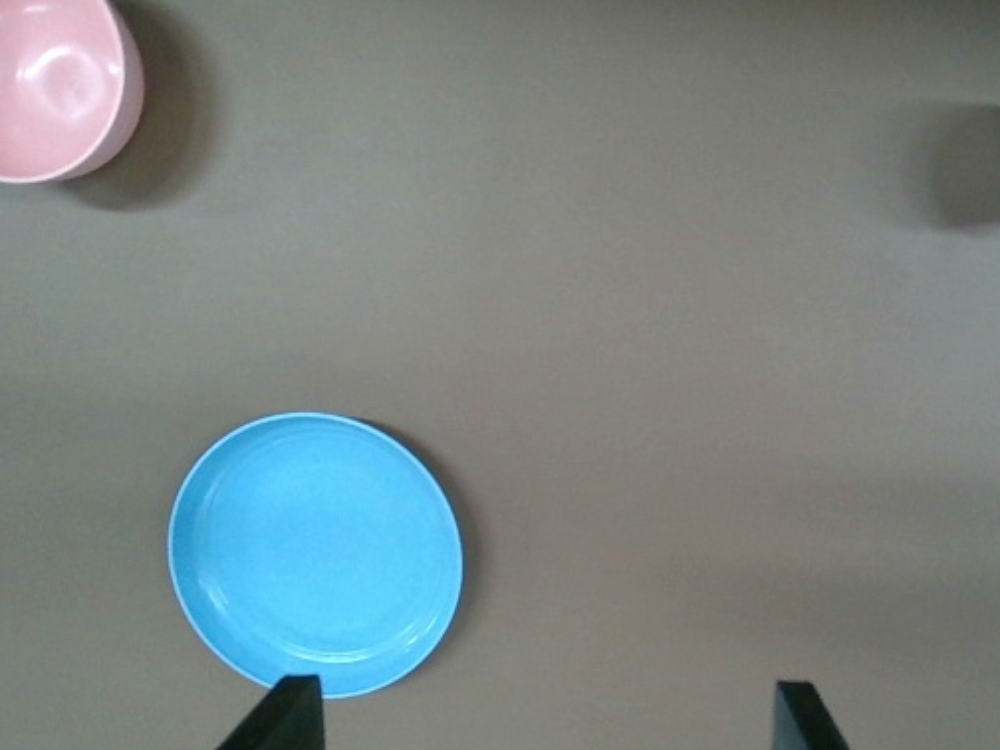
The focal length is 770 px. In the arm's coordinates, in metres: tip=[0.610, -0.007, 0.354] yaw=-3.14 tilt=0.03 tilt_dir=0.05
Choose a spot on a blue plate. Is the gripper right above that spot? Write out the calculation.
Blue plate: at (316, 560)
Spot straight below the gripper: (600, 447)
Error right in the picture ≈ -0.197 m
Error up in the picture ≈ -0.078 m
Picture right, in the arm's axes = (cos(yaw), sin(yaw)) = (cos(-3.14), sin(-3.14)) = (-1.000, -0.002)
Picture up, in the arm's axes = (-sin(yaw), cos(yaw)) = (0.002, -1.000)
Move = error right × picture right + error up × picture up = -0.197 × (-1.000, -0.002) + (-0.078) × (0.002, -1.000) = (0.197, 0.078) m
Target = tip + move = (0.610, -0.007) + (0.197, 0.078) = (0.807, 0.071) m
Length of the move = √(0.197² + 0.078²) = 0.212 m
Lined up (within 0.02 m)? 0.212 ≥ 0.02, so no
